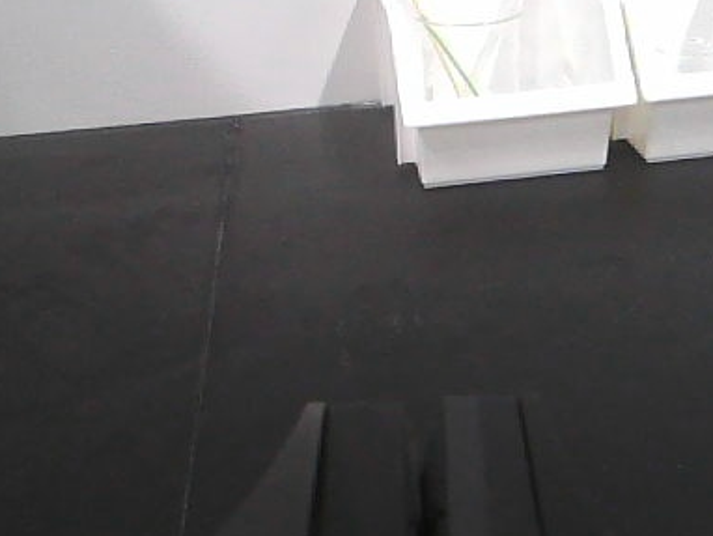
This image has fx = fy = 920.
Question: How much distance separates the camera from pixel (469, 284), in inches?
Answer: 20.3 inches.

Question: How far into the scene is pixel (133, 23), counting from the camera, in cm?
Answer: 78.6 centimetres.

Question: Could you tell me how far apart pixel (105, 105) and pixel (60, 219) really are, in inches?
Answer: 8.0 inches.

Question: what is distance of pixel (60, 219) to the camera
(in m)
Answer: 0.647 metres.

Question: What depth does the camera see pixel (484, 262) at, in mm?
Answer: 539 millimetres.

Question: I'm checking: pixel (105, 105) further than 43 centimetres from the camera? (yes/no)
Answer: Yes.

